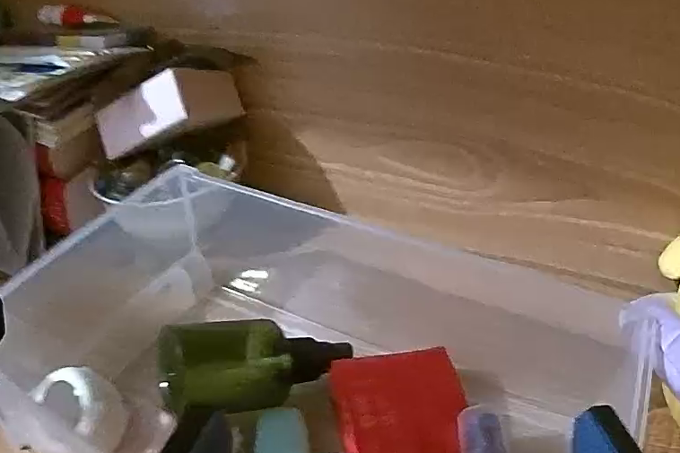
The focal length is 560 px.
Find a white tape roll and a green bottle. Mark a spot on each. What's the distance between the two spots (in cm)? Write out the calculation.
White tape roll: pixel (81, 397), depth ≈ 20.0 cm
Green bottle: pixel (239, 365), depth ≈ 23.0 cm
Difference across the image ≈ 6.5 cm
Depth difference = 23.0 − 20.0 = 3.0 cm
Straight-line distance = √(difference across the image² + depth difference²) = √(6.5² + 3.0²) = 7.2 cm
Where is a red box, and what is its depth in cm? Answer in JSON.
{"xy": [399, 405], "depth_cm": 23.4}
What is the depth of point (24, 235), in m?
0.321
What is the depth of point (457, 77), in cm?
31.5
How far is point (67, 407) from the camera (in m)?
0.201
